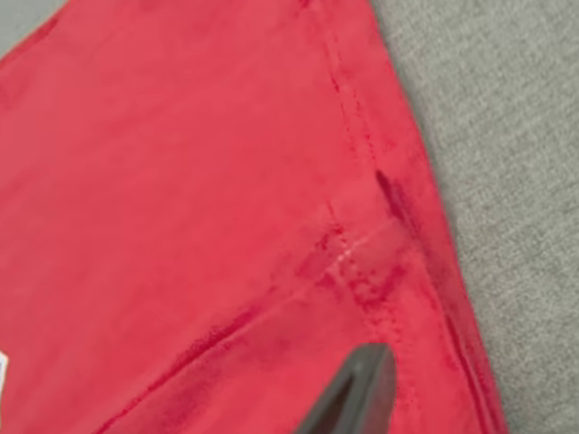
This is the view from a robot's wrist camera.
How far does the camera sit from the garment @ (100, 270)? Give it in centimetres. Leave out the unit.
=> 21.3
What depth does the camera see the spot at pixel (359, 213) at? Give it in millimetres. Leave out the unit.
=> 153
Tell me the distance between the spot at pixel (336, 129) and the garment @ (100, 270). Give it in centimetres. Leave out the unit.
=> 8.2
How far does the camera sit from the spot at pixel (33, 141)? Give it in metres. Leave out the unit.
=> 0.273
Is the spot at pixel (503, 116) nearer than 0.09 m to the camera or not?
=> No.
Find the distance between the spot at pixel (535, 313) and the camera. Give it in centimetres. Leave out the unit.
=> 12.5
